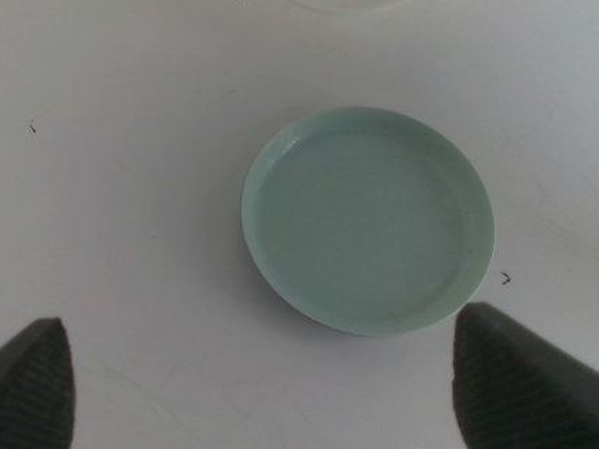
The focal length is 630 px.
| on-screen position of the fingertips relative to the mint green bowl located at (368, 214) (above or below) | below |
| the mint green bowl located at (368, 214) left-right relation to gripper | right |
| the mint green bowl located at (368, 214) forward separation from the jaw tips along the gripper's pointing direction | 35.2 centimetres |
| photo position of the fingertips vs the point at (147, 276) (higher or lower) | lower |
